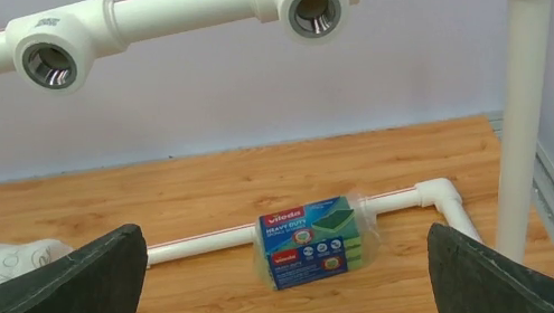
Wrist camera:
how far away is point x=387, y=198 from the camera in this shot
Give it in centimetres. Approximately 64.6 cm
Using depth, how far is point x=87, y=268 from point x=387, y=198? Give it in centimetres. Approximately 57.5 cm
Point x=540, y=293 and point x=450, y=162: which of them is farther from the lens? Point x=450, y=162
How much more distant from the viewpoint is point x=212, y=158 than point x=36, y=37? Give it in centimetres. Approximately 60.4 cm
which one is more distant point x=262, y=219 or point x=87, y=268 Point x=262, y=219
